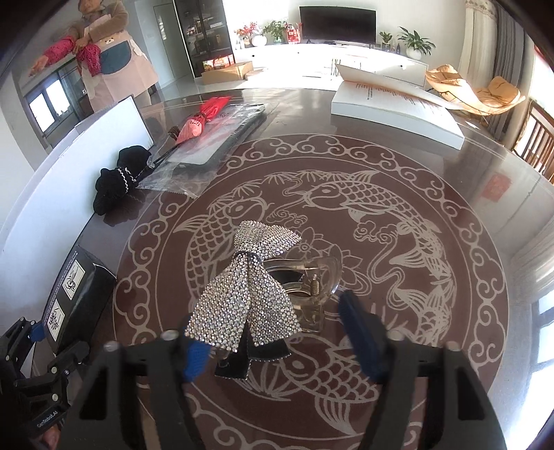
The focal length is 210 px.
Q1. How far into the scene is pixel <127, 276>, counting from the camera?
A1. 154 millimeters

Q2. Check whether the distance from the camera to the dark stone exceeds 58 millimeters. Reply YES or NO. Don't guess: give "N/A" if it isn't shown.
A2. N/A

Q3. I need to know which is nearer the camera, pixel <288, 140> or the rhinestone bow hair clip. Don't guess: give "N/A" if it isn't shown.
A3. the rhinestone bow hair clip

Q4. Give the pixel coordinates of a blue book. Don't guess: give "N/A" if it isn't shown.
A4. N/A

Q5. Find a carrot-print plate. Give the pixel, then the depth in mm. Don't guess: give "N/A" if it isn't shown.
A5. N/A

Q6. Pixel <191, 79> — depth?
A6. 2707 millimeters

